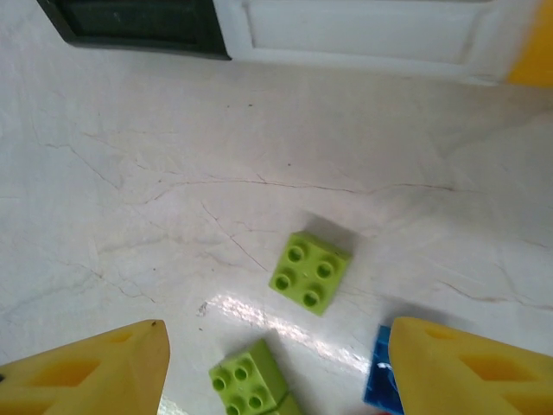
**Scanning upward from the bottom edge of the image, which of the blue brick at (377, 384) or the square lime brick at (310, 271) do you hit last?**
the square lime brick

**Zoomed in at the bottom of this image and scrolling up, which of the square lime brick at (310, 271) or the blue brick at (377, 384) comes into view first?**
the blue brick

